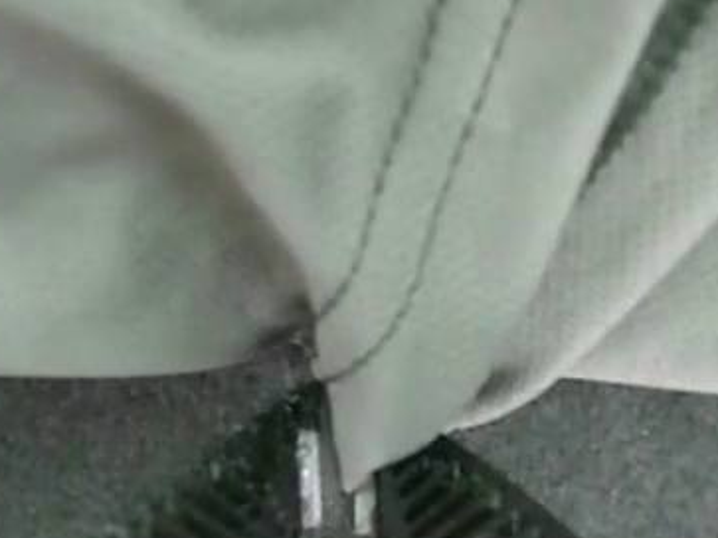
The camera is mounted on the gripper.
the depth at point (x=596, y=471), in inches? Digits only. 6
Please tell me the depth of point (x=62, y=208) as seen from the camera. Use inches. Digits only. 6
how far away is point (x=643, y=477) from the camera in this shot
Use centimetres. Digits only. 14
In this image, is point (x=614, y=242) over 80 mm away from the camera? Yep
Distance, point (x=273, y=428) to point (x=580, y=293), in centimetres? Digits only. 5
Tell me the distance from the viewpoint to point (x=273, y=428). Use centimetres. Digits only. 14
